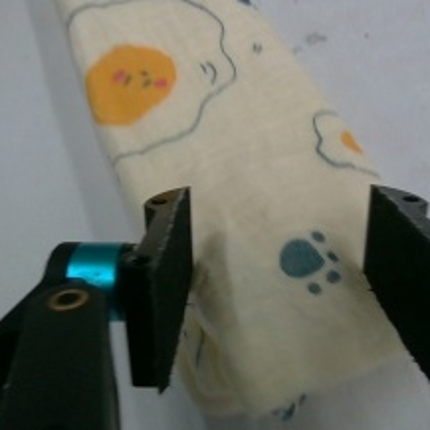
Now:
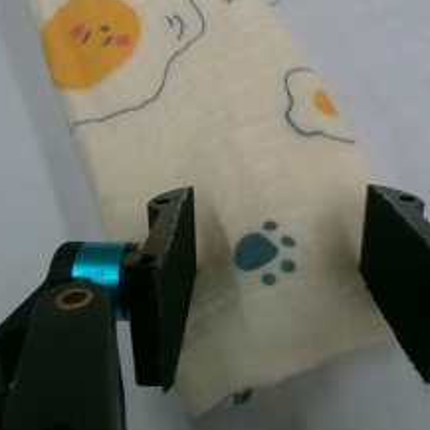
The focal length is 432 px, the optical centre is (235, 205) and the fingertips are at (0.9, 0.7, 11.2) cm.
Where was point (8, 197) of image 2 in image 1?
[49, 228]
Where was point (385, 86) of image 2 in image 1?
[402, 128]
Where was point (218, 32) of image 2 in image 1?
[249, 78]
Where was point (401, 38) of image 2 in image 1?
[416, 83]
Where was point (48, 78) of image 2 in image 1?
[90, 116]
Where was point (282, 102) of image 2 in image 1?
[311, 139]
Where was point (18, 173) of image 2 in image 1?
[59, 205]
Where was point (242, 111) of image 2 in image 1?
[274, 144]
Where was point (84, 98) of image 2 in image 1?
[125, 132]
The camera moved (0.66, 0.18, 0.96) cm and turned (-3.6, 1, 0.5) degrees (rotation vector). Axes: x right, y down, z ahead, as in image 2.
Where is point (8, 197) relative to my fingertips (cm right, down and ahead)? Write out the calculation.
Same point in image 1: (49, 228)
Lens distortion: small
Without the rotation = (49, 228) rotated by (3.6, -1, -0.5) degrees = (40, 203)
Disparity in x = 40 − 8 = 32 px
Pixels from centre = 40 − 235 = -195 px
Depth = (focal length × move right − pixels from centre × move ahead) ÷ disparity = (432 × 0.66 − (-195) × 0.96) ÷ 32 = (285.12 − (-187.2)) ÷ 32 = 472.32 ÷ 32 = 14.8 cm
Right of the camera = (x − centre x) × depth ÷ focal length = (8 − 235) × 14.8 ÷ 432 = -7.8 cm
Down from the camera = (y − centre y) × depth ÷ focal length = (197 − 205) × 14.8 ÷ 432 = -0.3 cm
From the fingertips = (right, down, depth) − fingertips = (-7.8, -0.3, 14.8) − (0.9, 0.7, 11.2) = (-8.7, -1.0, 3.6) cm
Is that point where the fingertips would close? no
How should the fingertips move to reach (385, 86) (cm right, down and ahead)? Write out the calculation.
Same point in image 1: (402, 128)
Lens distortion: small
Without the rotation = (402, 128) rotated by (3.6, -1, -0.5) degrees = (395, 99)
Disparity in y = 99 − 86 = 13 px
Pixels from centre = 99 − 205 = -106 px
Depth = (focal length × move down − pixels from centre × move ahead) ÷ disparity = (432 × 0.18 − (-106) × 0.96) ÷ 13 = (77.76 − (-101.76)) ÷ 13 = 179.52 ÷ 13 = 13.8 cm
Right of the camera = (x − centre x) × depth ÷ focal length = (385 − 235) × 13.8 ÷ 432 = 4.8 cm
Down from the camera = (y − centre y) × depth ÷ focal length = (86 − 205) × 13.8 ÷ 432 = -3.8 cm
From the fingertips = (right, down, depth) − fingertips = (4.8, -3.8, 13.8) − (0.9, 0.7, 11.2) = (3.9, -4.5, 2.6) cm
Is that point where the fingertips would close? no
